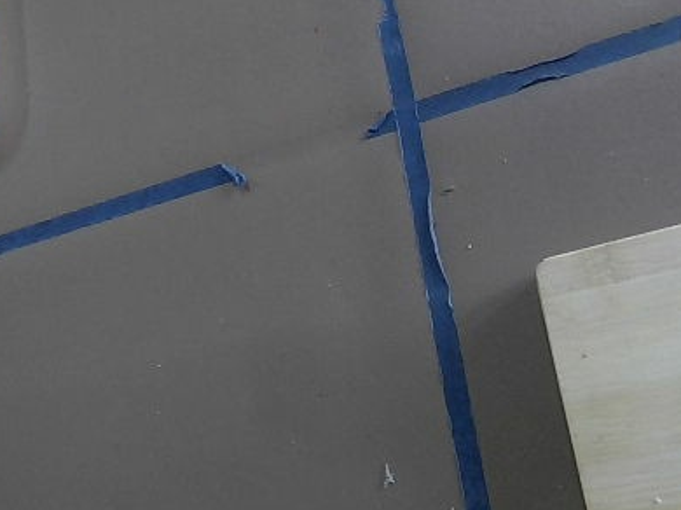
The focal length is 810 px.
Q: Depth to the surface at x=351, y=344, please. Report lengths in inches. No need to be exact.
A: 13 inches.
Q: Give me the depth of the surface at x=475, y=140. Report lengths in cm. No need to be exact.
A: 34 centimeters, roughly.
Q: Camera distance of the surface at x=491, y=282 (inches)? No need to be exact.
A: It's 13 inches away.
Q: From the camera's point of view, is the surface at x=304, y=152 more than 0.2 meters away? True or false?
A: True.
